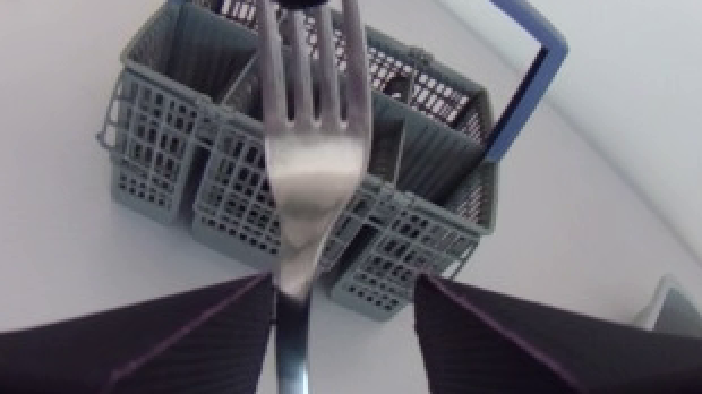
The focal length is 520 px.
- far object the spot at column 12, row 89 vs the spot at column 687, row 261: spot at column 687, row 261
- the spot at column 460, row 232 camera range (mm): 268
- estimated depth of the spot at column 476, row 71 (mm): 659
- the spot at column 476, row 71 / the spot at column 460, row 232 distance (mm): 446
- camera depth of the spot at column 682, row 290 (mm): 438
